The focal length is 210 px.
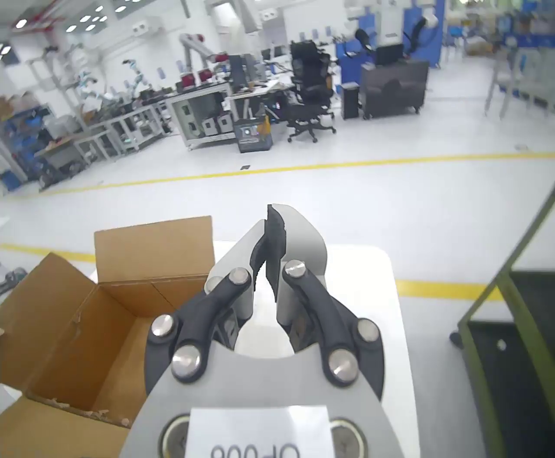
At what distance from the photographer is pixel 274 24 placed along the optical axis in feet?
15.96

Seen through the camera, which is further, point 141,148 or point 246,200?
point 141,148

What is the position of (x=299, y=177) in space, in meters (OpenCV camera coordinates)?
(0.330, -0.485, 2.178)

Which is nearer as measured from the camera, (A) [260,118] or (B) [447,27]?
(A) [260,118]

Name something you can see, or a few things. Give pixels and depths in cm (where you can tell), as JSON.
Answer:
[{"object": "box", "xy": [107, 313], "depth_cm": 46.5}, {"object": "dark green-framed cart", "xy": [511, 346]}]

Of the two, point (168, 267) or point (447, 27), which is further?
point (447, 27)

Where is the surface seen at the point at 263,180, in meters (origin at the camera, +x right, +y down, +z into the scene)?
(-0.046, -0.469, 2.288)

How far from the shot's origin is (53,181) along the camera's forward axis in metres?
4.29

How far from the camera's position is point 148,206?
96.32 inches

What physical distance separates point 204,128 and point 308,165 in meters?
2.08

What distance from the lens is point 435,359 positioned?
822mm

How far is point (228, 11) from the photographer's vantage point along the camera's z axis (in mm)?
4044

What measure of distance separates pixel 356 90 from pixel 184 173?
9.315 ft

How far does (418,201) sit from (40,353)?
78.56 inches

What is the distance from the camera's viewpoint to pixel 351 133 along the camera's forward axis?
2.75 m

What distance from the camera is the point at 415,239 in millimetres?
1285

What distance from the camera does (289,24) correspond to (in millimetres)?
4853

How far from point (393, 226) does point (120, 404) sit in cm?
158.2
